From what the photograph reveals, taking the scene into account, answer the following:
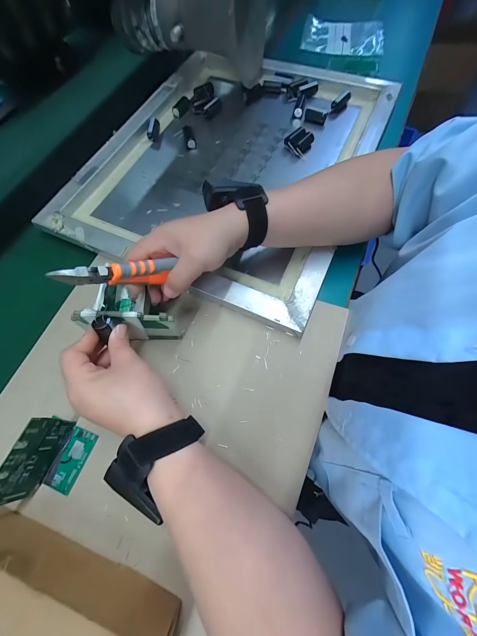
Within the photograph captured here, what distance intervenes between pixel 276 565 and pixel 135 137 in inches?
23.51

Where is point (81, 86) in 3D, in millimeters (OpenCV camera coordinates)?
(-366, -539, 600)

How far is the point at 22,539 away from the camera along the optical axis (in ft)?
0.73

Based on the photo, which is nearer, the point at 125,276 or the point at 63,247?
the point at 125,276

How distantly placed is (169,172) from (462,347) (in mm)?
463

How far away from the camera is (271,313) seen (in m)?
0.30

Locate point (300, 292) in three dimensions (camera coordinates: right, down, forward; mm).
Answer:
(75, -30, 312)

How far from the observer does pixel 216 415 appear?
11.13 inches

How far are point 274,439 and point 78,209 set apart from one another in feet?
1.41

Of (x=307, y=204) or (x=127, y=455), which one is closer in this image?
(x=127, y=455)

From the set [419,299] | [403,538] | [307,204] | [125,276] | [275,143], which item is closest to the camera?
[403,538]

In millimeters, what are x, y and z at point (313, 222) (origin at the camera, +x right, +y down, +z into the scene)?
(87, -111, 298)

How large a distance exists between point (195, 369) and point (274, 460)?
12.9cm

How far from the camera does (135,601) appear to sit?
20.0 centimetres

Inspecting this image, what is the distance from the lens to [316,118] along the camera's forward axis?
0.46 meters

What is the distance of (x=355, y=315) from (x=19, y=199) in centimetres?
67.3

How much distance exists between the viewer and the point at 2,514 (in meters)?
0.24

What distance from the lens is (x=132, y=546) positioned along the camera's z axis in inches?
9.50

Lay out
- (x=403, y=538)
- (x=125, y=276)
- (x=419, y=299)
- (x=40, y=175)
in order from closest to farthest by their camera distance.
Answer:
1. (x=403, y=538)
2. (x=419, y=299)
3. (x=125, y=276)
4. (x=40, y=175)

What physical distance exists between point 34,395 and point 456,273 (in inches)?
16.70

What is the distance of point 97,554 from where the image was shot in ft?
0.78

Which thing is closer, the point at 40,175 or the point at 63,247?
the point at 63,247

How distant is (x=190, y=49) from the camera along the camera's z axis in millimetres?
462
